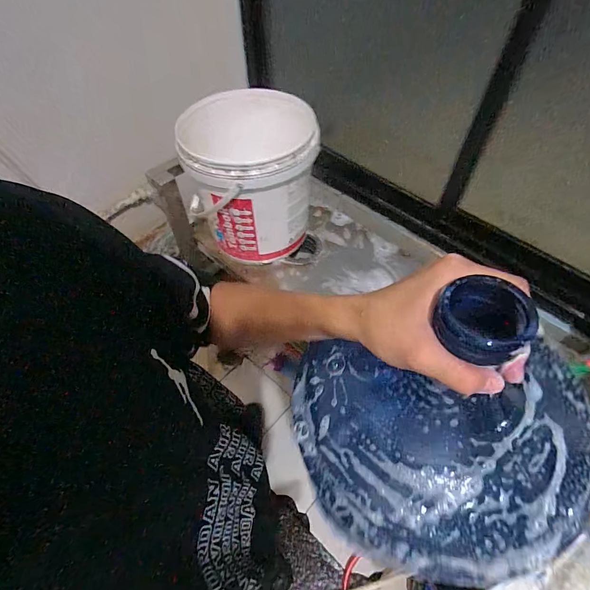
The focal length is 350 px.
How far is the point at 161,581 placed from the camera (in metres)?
0.313

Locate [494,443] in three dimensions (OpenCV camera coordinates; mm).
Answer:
(144, 107, 252)

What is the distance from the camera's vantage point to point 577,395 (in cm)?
28.8

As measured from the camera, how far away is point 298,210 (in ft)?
2.748

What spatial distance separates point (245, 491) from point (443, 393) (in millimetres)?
328

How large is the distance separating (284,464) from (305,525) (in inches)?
8.25

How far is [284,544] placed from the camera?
118.6 cm

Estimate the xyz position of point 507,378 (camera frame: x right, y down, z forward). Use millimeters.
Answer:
(141, 56, 231)

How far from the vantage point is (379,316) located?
0.247 meters

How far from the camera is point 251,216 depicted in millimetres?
778

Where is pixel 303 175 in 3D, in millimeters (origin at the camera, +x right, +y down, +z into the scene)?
(19, -260, 757)

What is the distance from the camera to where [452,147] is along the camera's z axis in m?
0.807

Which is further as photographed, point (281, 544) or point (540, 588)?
point (281, 544)

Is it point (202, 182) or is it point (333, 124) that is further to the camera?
point (333, 124)

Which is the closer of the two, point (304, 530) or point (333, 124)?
point (333, 124)

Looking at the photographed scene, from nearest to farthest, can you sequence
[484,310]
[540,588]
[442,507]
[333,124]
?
[484,310], [442,507], [540,588], [333,124]

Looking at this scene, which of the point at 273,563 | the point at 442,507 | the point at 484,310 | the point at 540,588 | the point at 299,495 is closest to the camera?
the point at 484,310

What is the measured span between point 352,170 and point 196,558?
95.9cm

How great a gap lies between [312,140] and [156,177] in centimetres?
38.2

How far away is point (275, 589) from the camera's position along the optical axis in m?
1.110

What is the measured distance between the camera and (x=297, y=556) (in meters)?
1.164

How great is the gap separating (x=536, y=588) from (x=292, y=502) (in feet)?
2.582

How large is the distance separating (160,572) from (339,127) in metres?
0.965
